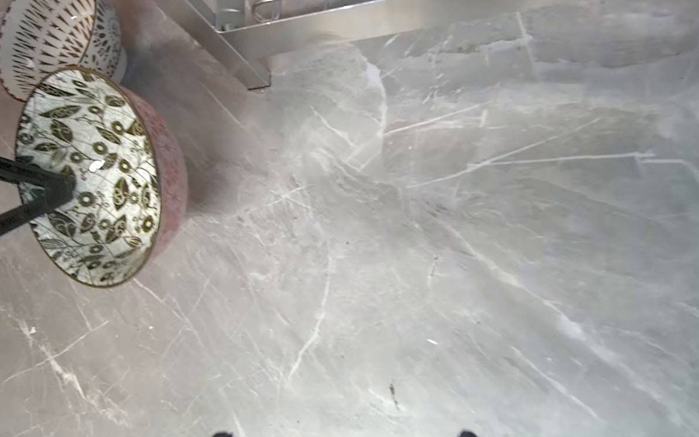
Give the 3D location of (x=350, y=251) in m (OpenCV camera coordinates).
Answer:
(0.001, 0.022, 0.270)

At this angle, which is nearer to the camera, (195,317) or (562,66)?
(562,66)

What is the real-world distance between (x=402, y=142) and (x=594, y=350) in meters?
0.16

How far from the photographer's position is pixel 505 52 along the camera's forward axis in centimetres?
25.8

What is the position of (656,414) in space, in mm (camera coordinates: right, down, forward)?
(161, 96, 206)

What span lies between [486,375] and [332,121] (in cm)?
18.8

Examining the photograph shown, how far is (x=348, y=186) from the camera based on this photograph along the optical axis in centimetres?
27.8

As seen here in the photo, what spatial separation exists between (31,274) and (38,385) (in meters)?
0.10

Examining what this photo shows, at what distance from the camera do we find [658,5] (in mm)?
235

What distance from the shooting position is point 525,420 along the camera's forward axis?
0.22 metres

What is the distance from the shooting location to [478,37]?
0.27 meters

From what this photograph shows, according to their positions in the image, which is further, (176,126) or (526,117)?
(176,126)

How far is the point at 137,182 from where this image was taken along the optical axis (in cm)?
27.6

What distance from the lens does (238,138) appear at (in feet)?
1.02

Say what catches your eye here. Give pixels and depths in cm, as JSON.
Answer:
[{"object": "white lattice-patterned bowl", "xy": [50, 27], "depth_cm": 35.4}]

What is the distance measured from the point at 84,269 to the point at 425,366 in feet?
0.73

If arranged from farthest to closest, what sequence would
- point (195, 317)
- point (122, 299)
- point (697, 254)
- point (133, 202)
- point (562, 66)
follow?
point (122, 299) > point (195, 317) > point (133, 202) > point (562, 66) > point (697, 254)

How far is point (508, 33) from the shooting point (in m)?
0.26
